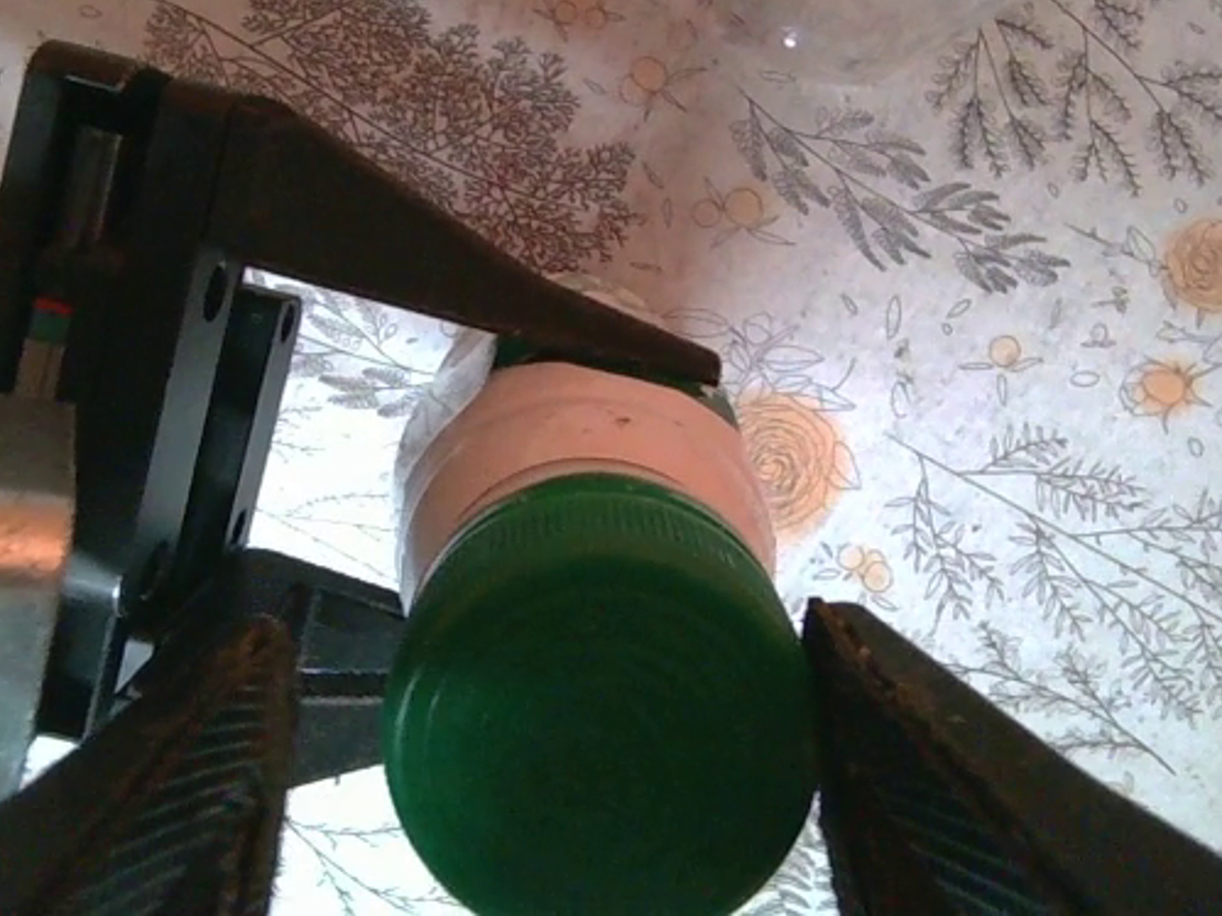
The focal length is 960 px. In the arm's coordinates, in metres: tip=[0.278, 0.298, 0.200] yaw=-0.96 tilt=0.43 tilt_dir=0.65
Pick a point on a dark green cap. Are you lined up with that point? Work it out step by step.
Dark green cap: pixel (601, 731)
Where the gripper would land: (550, 656)
Gap right in the picture ~ 0.005 m
Gap up in the picture ~ -0.003 m
Picture right, in the arm's axes = (cos(yaw), sin(yaw)) = (cos(-0.96), sin(-0.96)) = (0.574, -0.819)
Picture up, in the arm's axes = (-sin(yaw), cos(yaw)) = (0.819, 0.574)
Move = gap right * picture right + gap up * picture up = 0.005 * (0.574, -0.819) + (-0.003) * (0.819, 0.574) = (0.000, -0.006) m
New position = tip + move = (0.278, 0.298) + (0.000, -0.006) = (0.278, 0.292) m
Distance to move = sqrt(0.000**2 + (-0.006)**2) = 0.006 m
Lined up (within 0.02 m)? 0.006 < 0.02, so yes
